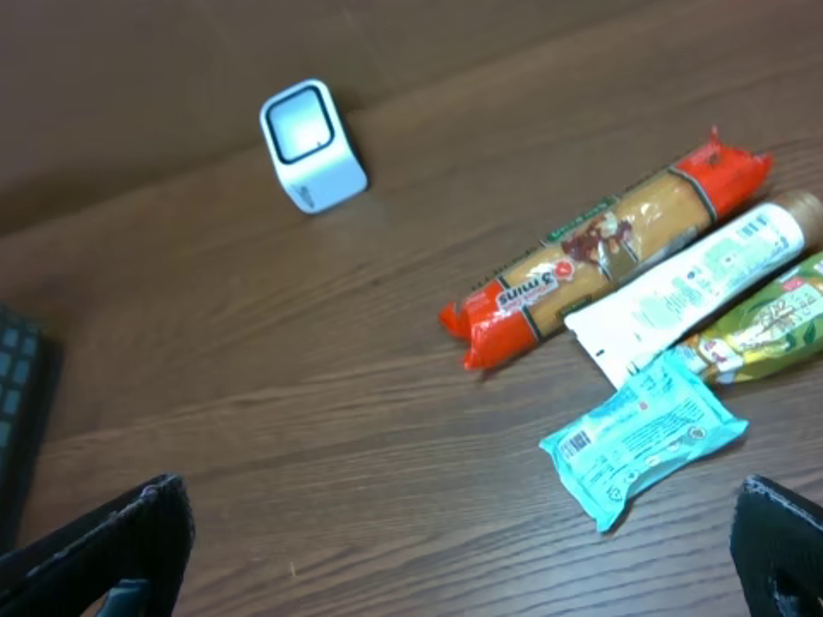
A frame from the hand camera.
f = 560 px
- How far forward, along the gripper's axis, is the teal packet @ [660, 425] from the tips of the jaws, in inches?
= 10.1
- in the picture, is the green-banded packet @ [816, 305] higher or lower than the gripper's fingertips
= higher
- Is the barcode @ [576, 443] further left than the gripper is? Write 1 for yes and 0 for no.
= 0
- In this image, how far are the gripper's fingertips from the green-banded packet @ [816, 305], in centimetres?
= 38.6
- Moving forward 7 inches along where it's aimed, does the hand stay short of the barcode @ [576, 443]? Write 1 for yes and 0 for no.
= 1
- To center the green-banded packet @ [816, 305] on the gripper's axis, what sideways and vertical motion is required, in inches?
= 9.8 right / 3.5 down
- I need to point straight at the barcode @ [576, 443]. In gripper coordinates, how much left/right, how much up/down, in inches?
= 3.4 right / 7.7 down
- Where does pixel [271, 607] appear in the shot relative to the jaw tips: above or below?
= below
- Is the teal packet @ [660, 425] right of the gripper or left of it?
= right
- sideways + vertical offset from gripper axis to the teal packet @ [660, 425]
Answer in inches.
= 5.6 right / 6.8 down
